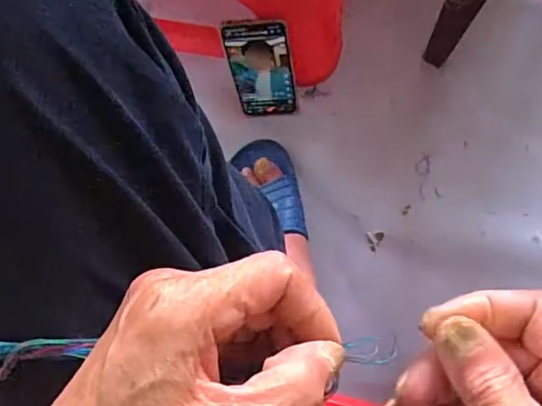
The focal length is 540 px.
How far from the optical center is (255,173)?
69.5 cm

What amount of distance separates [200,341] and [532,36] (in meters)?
0.65

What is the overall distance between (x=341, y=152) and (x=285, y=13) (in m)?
0.19

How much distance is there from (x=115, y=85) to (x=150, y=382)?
0.12 meters

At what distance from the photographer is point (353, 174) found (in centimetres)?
70.7

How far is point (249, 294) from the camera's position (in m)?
0.21

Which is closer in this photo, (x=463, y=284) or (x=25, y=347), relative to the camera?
(x=25, y=347)

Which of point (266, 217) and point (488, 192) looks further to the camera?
point (488, 192)

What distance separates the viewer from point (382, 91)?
2.324ft

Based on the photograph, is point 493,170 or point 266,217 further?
point 493,170

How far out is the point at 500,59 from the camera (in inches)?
26.77

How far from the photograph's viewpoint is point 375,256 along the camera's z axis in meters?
0.69

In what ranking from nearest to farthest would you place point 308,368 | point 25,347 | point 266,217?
point 308,368 → point 25,347 → point 266,217

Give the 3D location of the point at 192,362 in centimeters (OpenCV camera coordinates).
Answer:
(-2.8, 5.7, 19.4)

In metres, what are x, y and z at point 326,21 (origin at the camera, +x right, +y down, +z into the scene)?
(0.072, -0.235, 0.701)

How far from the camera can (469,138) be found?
2.262 ft

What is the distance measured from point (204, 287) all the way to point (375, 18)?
0.58 metres

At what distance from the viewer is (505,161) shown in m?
0.68

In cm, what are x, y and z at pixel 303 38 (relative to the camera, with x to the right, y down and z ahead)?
(4.3, -21.6, 71.0)

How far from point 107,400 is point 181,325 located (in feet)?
0.12

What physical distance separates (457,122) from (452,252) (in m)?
0.17

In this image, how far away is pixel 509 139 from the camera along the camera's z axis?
68.1 centimetres

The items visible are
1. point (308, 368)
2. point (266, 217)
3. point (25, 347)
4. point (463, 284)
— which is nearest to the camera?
point (308, 368)
